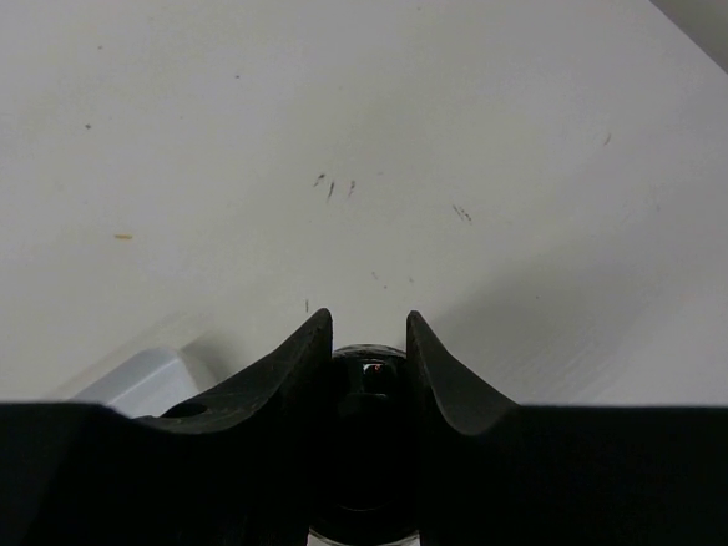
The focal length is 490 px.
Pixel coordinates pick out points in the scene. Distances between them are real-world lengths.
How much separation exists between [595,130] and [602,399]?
0.607ft

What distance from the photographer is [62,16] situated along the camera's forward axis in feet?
1.227

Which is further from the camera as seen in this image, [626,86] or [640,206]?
[626,86]

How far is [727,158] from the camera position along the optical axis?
0.327m

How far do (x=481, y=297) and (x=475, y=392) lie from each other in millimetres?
227

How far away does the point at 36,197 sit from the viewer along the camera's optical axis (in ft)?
1.095

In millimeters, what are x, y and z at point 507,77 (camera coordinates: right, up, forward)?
(106, 143, 350)

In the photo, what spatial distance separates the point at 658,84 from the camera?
34.5 cm

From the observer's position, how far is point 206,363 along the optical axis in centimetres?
30.2

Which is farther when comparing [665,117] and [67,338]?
[665,117]

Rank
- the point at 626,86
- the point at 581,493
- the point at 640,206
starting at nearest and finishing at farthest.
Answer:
the point at 581,493 < the point at 640,206 < the point at 626,86

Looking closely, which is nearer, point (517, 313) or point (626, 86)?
point (517, 313)

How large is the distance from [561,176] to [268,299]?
0.698ft

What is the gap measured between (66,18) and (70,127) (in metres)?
0.097

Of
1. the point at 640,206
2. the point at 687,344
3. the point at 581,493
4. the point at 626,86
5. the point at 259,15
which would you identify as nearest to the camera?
the point at 581,493

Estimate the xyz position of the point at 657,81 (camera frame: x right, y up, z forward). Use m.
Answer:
(0.217, 0.142, 0.345)

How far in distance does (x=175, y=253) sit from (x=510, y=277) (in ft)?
0.709

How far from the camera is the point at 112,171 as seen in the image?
1.107ft

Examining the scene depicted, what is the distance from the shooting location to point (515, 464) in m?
0.034

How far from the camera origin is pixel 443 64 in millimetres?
354

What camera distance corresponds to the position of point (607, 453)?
0.032 metres

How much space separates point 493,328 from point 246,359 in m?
0.152

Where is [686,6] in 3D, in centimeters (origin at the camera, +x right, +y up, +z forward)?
(25.9, 21.4, 37.2)
